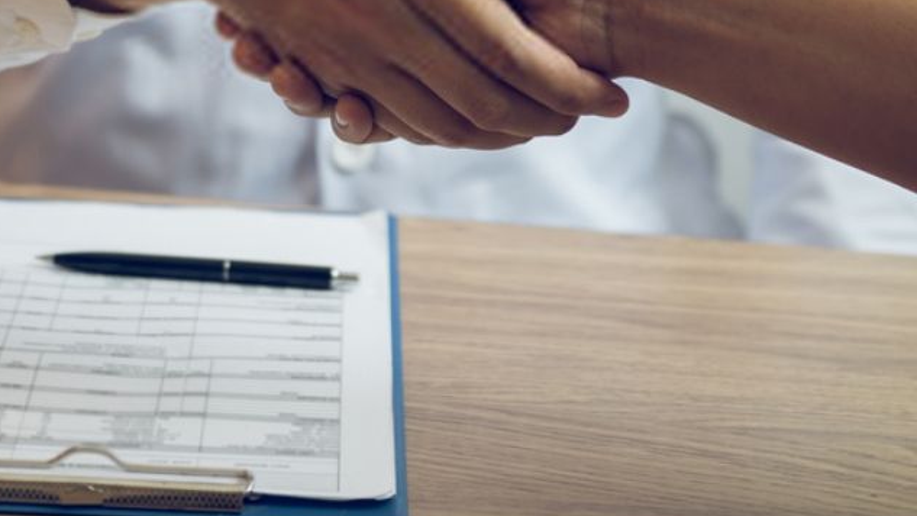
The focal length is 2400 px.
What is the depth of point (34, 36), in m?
1.074
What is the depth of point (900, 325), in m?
1.026
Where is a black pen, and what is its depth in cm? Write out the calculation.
Pixel: (202, 268)
Endpoints: (39, 257), (355, 280)
Size in the image = sqrt((355 - 39)**2 + (280 - 257)**2) = 317 px
True size ~ 13.2 cm
Distance from the camera = focal length * true size / size in the image = 2400 * 13.2 / 317 = 99.9 cm
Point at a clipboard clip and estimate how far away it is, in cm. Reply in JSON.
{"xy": [83, 481], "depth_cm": 85.0}
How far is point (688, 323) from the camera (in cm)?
101.0
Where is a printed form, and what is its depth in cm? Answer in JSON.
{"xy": [110, 348], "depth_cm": 94.3}
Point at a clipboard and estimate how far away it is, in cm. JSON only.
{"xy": [168, 481], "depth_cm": 85.4}
